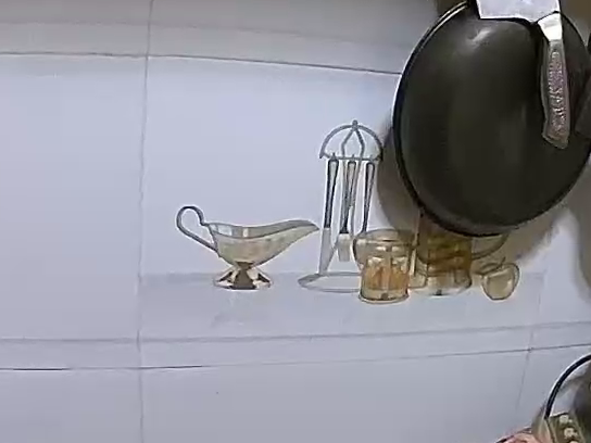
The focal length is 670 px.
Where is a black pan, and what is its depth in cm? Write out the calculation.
Position in the image: (476, 162)
Edges: (395, 162), (536, 93)
Apparent size = sqrt((536 - 395)^2 + (162 - 93)^2) = 157 px
Real size: about 14.7 cm
Distance from the camera = focal length * real size / apparent size = 670 * 14.7 / 157 = 62.7 cm
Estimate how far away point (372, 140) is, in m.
0.637
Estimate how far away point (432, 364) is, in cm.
72.7
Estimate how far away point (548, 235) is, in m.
0.729
